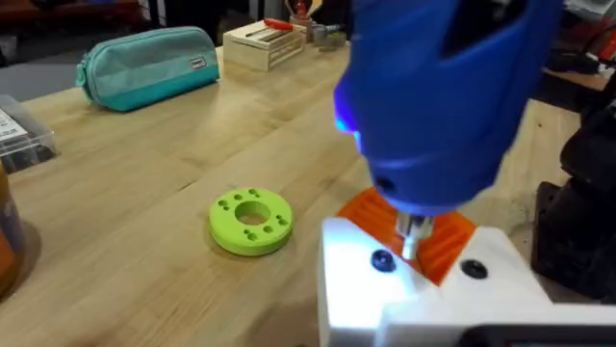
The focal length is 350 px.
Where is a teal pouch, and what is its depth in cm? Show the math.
Position in the image: (145, 64)
Endpoints: (78, 85), (215, 51)
Apparent size = √((215 - 78)² + (85 - 51)²) = 141 px
Actual size ≈ 22.2 cm
Depth = focal length × actual size / apparent size = 350 × 22.2 / 141 = 55.1 cm
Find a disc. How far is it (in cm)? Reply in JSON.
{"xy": [250, 221], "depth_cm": 37.9}
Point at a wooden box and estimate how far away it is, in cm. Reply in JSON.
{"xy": [269, 43], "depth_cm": 69.8}
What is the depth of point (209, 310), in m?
0.298
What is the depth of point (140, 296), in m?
0.300
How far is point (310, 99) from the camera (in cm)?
64.4
